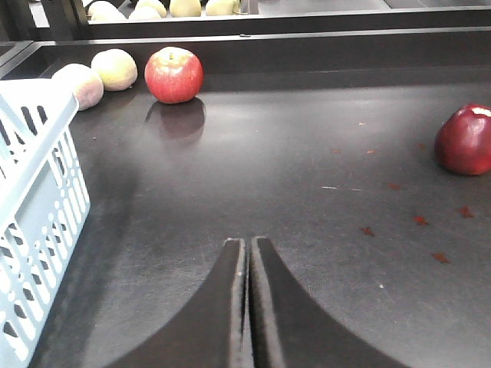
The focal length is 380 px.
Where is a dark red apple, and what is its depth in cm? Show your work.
Position in the image: (462, 141)
Edges: (462, 107), (462, 173)
Apparent size = 173 - 107 = 66 px
Actual size ~ 8.3 cm
Distance from the camera = focal length * actual size / apparent size = 380 * 8.3 / 66 = 47.8 cm
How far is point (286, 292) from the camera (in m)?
0.085
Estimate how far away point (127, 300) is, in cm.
36.6
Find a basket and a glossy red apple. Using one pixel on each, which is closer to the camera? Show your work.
Basket: at (44, 203), depth ~ 34.4 cm
Glossy red apple: at (174, 74), depth ~ 64.6 cm
Comparison: 34.4 < 64.6
Closer to the camera: basket
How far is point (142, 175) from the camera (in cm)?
52.9
